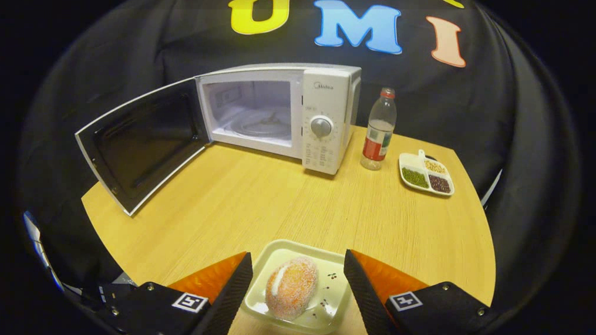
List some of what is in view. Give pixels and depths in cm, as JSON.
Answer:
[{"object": "bun", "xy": [290, 288], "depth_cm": 17.0}, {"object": "counter", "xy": [249, 197], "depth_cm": 36.7}, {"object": "bottle", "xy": [380, 129], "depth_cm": 37.6}]

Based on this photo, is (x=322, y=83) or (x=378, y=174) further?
(x=378, y=174)

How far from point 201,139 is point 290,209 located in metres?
0.369

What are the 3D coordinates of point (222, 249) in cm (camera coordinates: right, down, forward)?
(-12.4, 15.0, 26.4)

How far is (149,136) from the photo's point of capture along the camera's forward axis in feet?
1.095

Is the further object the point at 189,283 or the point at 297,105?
the point at 297,105

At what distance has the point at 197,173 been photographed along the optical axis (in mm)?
428

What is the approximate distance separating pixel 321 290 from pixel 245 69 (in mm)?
483

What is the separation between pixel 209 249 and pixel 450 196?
1.744ft

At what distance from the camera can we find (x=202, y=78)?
39.8 centimetres

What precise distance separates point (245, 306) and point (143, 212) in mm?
328

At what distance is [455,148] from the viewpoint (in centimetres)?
61.6

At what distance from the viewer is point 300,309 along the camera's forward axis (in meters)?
0.161

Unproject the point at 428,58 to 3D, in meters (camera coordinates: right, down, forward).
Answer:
(0.503, -0.492, 0.475)

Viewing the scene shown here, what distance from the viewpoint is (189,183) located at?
1.309 feet

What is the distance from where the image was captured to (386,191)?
375 millimetres

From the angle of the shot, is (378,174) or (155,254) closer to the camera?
(155,254)

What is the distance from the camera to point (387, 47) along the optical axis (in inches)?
20.42
